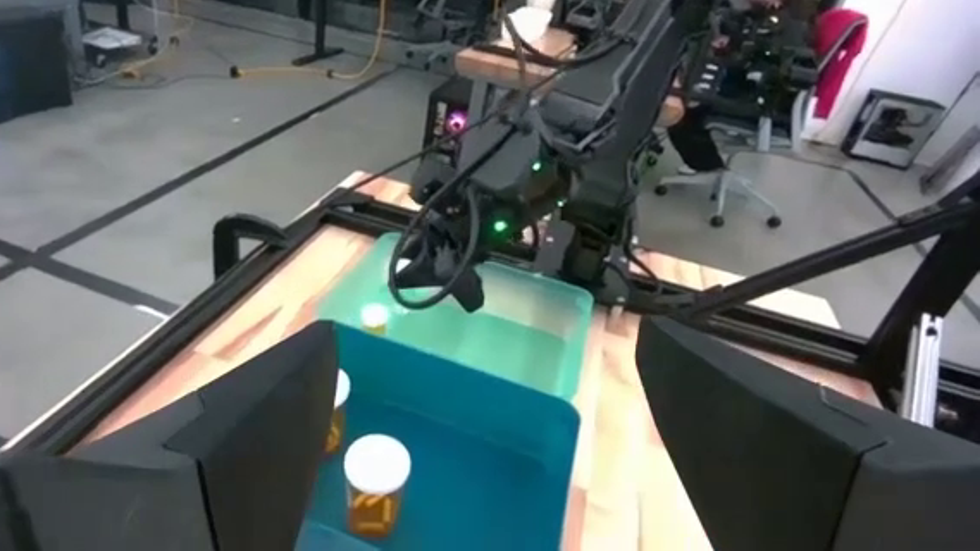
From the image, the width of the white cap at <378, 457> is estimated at 4.6 cm.
